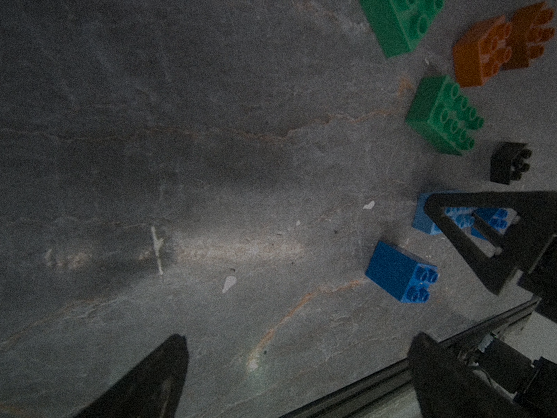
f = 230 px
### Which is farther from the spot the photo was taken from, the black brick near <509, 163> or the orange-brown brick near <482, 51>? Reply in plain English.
Between the black brick near <509, 163> and the orange-brown brick near <482, 51>, the one lying at greater depth is the black brick.

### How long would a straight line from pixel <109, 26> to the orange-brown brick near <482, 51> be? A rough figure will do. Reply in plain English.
Straight-line distance, pixel <109, 26> to the orange-brown brick near <482, 51>: 22 cm.

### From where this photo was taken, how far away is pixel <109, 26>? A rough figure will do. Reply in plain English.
The image puts pixel <109, 26> at a depth of 9 cm.

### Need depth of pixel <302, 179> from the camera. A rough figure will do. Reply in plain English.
The range from the camera to pixel <302, 179> is 15 cm.

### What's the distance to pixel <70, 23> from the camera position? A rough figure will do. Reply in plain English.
The camera sees pixel <70, 23> at a depth of 9 cm.

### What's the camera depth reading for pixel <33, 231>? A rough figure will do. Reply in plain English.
From where the picture was taken, pixel <33, 231> is about 10 cm away.

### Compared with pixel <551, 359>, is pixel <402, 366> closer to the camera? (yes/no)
yes

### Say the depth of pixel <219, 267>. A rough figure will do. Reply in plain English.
The distance from the camera to pixel <219, 267> is 14 cm.

